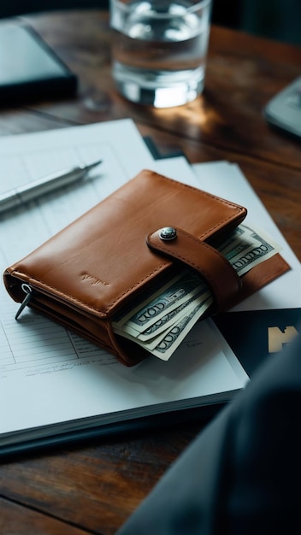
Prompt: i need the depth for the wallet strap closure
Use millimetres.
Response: approx. 699 mm

